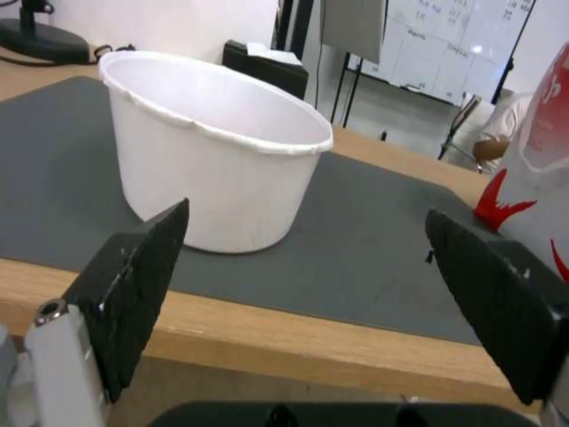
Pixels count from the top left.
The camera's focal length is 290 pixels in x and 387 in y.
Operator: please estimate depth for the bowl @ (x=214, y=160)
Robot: The bowl @ (x=214, y=160) sits about 21.3 centimeters away.
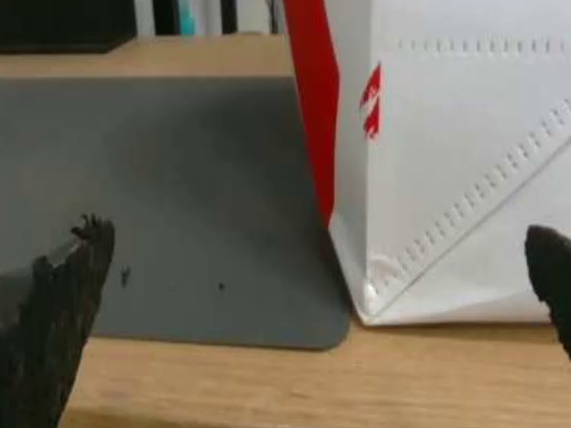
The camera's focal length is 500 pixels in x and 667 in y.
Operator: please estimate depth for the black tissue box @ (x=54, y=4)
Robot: The black tissue box @ (x=54, y=4) sits about 71.5 centimeters away.
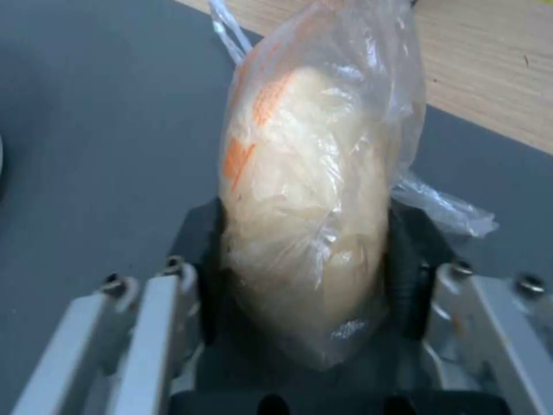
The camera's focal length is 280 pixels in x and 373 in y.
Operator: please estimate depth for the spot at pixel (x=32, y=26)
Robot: The spot at pixel (x=32, y=26) sits about 21.2 centimeters away.
